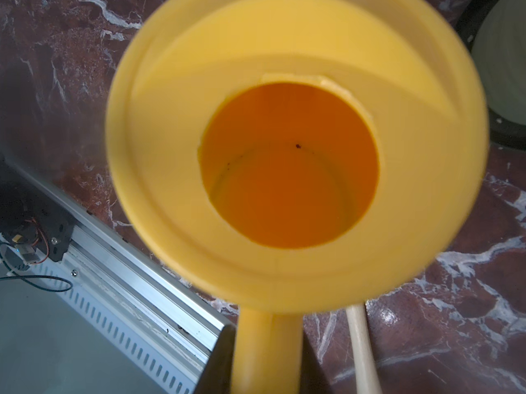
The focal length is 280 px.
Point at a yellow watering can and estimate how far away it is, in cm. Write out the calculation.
Pixel: (293, 50)
Opposite edges: (135, 37), (407, 280)
Size in the image = sqrt((407 - 135)^2 + (280 - 37)^2) = 365 px
True size ≈ 8.6 cm
Distance = focal length * true size / size in the image = 280 * 8.6 / 365 = 6.6 cm
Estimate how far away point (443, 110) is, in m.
0.065
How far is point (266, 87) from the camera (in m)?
0.072
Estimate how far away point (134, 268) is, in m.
0.357
